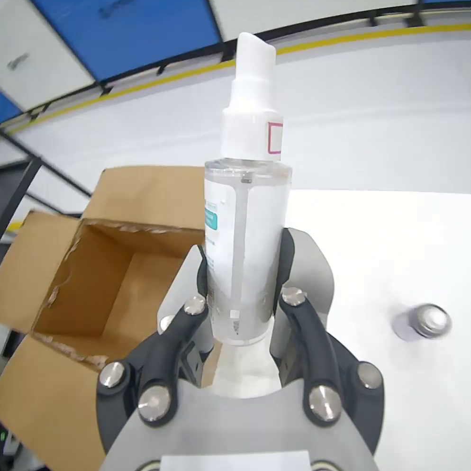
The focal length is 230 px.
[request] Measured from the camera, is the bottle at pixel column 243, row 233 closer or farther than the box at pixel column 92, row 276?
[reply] Closer.
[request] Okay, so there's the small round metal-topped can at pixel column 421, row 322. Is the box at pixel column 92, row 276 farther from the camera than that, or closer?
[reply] Farther.
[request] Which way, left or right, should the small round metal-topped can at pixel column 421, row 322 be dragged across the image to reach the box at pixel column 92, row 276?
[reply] Left.
